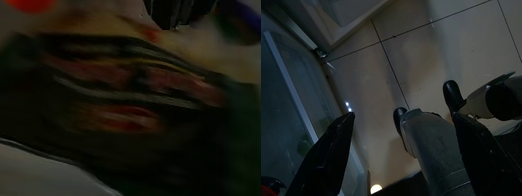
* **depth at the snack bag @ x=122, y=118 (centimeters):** 20
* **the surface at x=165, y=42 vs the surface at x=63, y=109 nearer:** surface at x=63, y=109
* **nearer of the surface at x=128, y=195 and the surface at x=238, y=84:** surface at x=128, y=195
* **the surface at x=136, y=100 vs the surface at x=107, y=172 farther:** surface at x=136, y=100
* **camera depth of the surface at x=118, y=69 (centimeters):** 22
